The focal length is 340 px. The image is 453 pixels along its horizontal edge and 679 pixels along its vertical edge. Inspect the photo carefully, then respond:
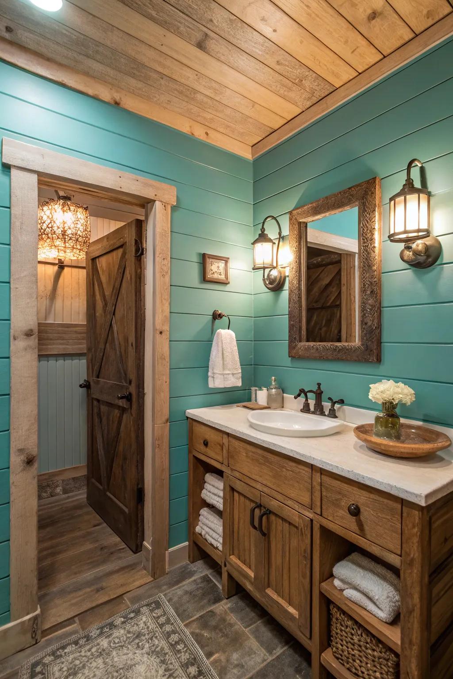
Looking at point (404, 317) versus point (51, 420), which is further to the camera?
point (51, 420)

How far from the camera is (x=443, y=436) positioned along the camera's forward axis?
4.19 ft

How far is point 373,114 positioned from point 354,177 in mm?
292

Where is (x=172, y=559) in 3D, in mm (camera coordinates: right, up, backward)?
(-321, -1304, -2016)

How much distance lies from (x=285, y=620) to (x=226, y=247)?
6.53ft

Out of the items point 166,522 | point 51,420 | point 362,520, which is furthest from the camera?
point 51,420

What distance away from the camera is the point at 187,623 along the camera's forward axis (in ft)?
5.23

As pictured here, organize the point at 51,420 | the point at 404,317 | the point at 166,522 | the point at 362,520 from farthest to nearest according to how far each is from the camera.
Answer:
the point at 51,420 > the point at 166,522 > the point at 404,317 > the point at 362,520

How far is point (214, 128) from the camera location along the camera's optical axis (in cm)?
217

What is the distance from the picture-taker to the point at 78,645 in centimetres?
150

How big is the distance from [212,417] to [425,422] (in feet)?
3.38

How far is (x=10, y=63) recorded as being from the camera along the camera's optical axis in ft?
4.95

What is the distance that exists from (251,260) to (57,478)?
247 centimetres

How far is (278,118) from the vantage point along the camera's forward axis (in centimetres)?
209

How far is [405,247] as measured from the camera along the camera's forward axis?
1.52 meters

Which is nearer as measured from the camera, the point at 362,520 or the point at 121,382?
the point at 362,520

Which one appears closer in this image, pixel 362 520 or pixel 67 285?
pixel 362 520

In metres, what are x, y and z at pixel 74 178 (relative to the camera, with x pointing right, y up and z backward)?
(-0.75, 0.79, -1.67)

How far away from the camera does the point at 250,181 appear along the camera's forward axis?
7.91 ft

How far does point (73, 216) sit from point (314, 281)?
1.71 m

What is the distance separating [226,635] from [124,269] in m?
2.05

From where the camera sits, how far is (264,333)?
233 centimetres

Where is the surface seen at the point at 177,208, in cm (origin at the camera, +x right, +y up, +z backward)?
(-30, 79, -204)
